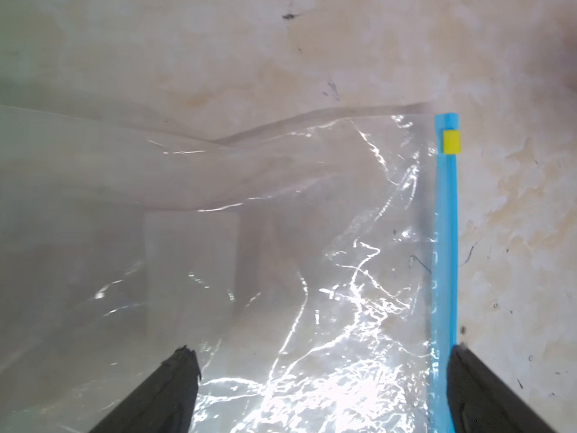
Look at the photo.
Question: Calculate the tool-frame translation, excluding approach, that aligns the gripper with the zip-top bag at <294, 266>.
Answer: It's 0.5 inches left and 1.2 inches down.

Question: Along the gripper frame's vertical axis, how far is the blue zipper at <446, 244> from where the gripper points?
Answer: Shift 1.1 inches down.

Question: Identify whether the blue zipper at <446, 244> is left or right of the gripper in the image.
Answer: Right!

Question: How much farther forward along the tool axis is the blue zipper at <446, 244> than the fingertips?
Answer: The blue zipper at <446, 244>: 4.1 inches.

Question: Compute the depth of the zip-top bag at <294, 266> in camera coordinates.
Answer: It's about 7.3 inches away.

